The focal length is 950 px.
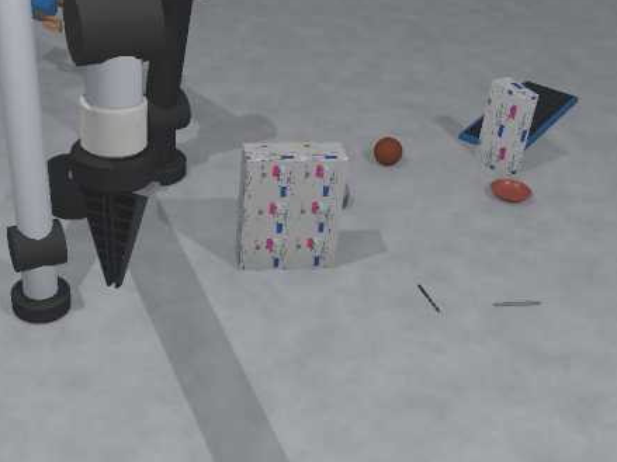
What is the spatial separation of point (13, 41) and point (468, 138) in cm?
108.2

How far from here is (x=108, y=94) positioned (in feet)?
2.783

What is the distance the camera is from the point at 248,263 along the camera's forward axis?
156.9 cm

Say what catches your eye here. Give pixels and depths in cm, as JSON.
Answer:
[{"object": "ball", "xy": [388, 152], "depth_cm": 187.9}, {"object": "bowl", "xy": [510, 190], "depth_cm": 187.5}, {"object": "box", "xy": [506, 125], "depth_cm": 188.1}]

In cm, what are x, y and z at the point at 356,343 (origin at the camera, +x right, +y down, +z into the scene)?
(7.3, 17.1, 145.2)

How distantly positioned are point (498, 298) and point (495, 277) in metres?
0.059

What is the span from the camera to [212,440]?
125.5cm

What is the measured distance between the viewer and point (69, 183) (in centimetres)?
160.7

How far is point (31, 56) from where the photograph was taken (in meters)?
1.243

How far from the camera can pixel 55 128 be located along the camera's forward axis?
1913mm

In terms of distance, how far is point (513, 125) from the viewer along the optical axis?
186.5 cm

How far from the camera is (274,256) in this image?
1571 mm

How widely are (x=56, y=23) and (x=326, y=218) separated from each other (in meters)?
0.822

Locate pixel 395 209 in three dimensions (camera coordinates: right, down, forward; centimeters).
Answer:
(16.1, -3.9, 178.2)
